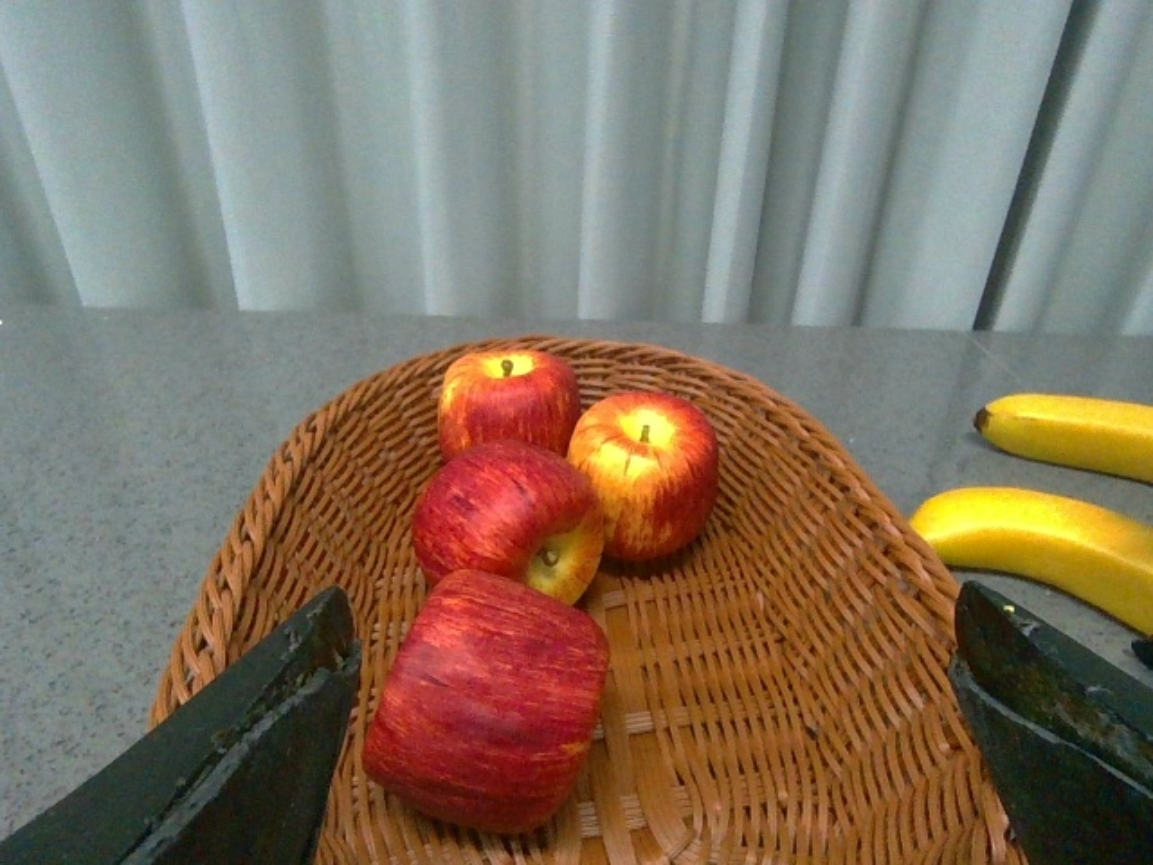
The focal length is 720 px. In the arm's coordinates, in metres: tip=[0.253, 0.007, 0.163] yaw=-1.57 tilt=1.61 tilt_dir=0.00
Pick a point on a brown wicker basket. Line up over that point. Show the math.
Brown wicker basket: at (782, 725)
Going straight down, the gripper lands: below the picture
Gap right in the picture ≈ 0.069 m
Gap up in the picture ≈ 0.096 m
Picture right, in the arm's axes = (cos(yaw), sin(yaw)) = (cos(-1.57), sin(-1.57)) = (0.001, -1.000)
Picture up, in the arm's axes = (-sin(yaw), cos(yaw)) = (1.000, 0.001)
Move = gap right × picture right + gap up × picture up = 0.069 × (0.001, -1.000) + 0.096 × (1.000, 0.001) = (0.096, -0.069) m
New position = tip + move = (0.253, 0.007) + (0.096, -0.069) = (0.349, -0.062) m
Distance to move = √(0.096² + (-0.069)²) = 0.118 m
Lined up before moving (within 0.02 m)? 0.118 ≥ 0.02, so no
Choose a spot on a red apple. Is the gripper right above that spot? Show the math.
Red apple: at (645, 449)
Going straight down, the gripper lands: below the picture
Gap right in the picture ≈ 0.023 m
Gap up in the picture ≈ 0.176 m
Picture right, in the arm's axes = (cos(yaw), sin(yaw)) = (cos(-1.57), sin(-1.57)) = (0.001, -1.000)
Picture up, in the arm's axes = (-sin(yaw), cos(yaw)) = (1.000, 0.001)
Move = gap right × picture right + gap up × picture up = 0.023 × (0.001, -1.000) + 0.176 × (1.000, 0.001) = (0.176, -0.023) m
New position = tip + move = (0.253, 0.007) + (0.176, -0.023) = (0.429, -0.016) m
Distance to move = √(0.176² + (-0.023)²) = 0.177 m
Lined up (within 0.02 m)? 0.177 ≥ 0.02, so no
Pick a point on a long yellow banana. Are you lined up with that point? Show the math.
Long yellow banana: at (1071, 545)
Going straight down, the gripper lands: below the picture
Gap right in the picture ≈ 0.218 m
Gap up in the picture ≈ 0.181 m
Picture right, in the arm's axes = (cos(yaw), sin(yaw)) = (cos(-1.57), sin(-1.57)) = (0.001, -1.000)
Picture up, in the arm's axes = (-sin(yaw), cos(yaw)) = (1.000, 0.001)
Move = gap right × picture right + gap up × picture up = 0.218 × (0.001, -1.000) + 0.181 × (1.000, 0.001) = (0.181, -0.218) m
New position = tip + move = (0.253, 0.007) + (0.181, -0.218) = (0.434, -0.211) m
Distance to move = √(0.181² + (-0.218)²) = 0.283 m
Lined up (within 0.02 m)? 0.283 ≥ 0.02, so no
